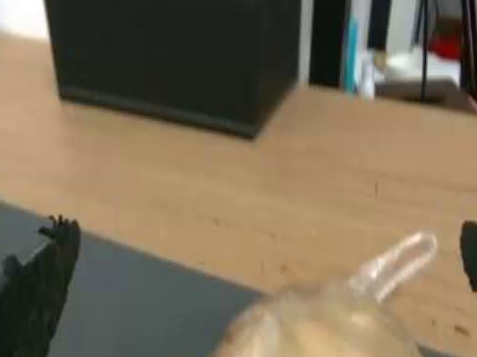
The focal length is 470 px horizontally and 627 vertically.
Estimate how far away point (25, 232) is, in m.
0.271
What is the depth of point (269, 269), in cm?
24.6
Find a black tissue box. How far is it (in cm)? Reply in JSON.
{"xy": [170, 26], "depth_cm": 36.9}
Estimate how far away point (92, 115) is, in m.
0.393
